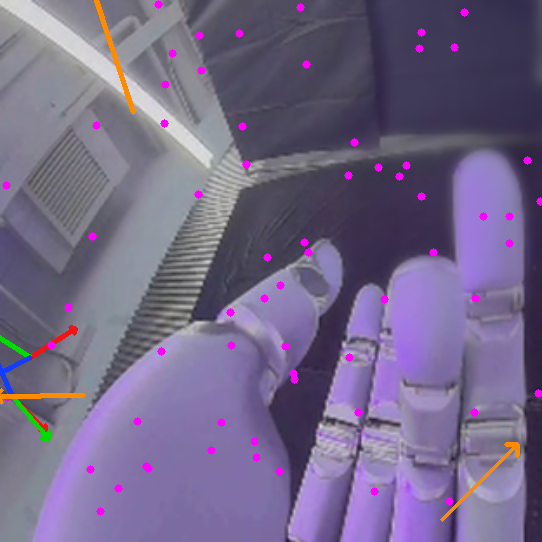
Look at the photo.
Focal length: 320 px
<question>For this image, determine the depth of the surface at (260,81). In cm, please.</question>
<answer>122 centimeters</answer>
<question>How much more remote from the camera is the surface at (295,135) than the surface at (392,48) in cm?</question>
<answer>32 centimeters</answer>
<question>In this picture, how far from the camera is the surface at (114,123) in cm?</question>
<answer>170 centimeters</answer>
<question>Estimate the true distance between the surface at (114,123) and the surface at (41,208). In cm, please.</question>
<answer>58 centimeters</answer>
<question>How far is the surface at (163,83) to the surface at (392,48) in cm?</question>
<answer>158 centimeters</answer>
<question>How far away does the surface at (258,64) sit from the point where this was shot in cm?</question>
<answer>117 centimeters</answer>
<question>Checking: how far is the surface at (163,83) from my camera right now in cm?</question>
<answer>205 centimeters</answer>
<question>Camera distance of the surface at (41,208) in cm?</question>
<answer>136 centimeters</answer>
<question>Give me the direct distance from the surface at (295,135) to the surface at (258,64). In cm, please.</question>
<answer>28 centimeters</answer>
